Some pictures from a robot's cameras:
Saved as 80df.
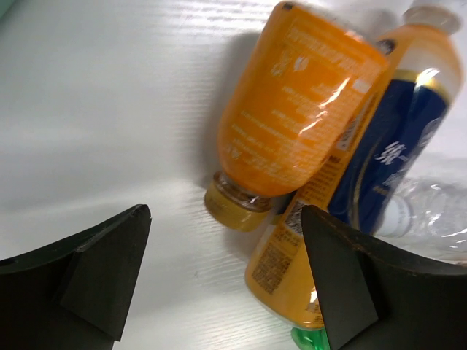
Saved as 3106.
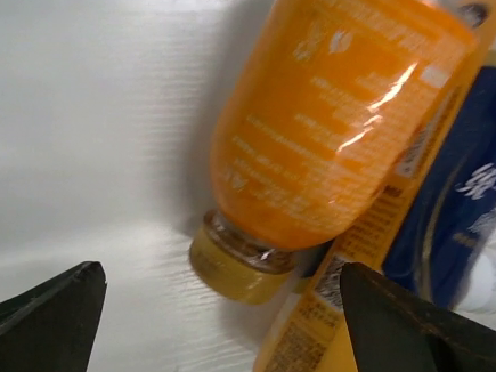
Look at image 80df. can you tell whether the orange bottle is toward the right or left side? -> Right
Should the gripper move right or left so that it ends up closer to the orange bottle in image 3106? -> Right
